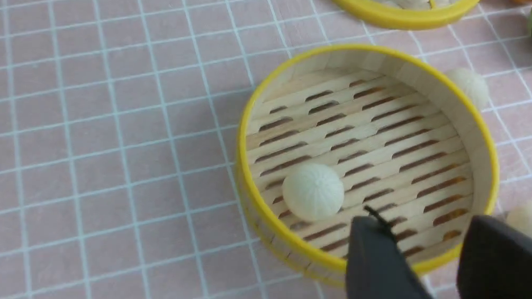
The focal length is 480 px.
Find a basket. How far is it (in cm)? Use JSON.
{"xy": [355, 110], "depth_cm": 45.7}
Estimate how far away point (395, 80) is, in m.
0.466
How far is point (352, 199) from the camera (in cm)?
42.1
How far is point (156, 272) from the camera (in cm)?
41.5
